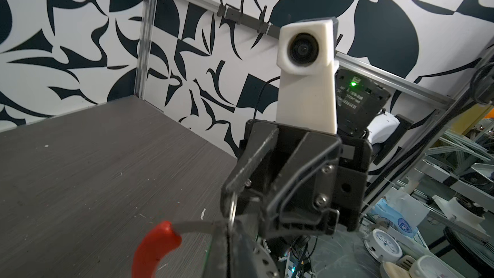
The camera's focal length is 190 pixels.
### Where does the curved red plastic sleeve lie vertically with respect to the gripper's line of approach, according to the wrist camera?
down 1.2 centimeters

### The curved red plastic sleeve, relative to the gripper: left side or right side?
left

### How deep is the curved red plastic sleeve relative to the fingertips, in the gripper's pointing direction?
0.5 centimeters

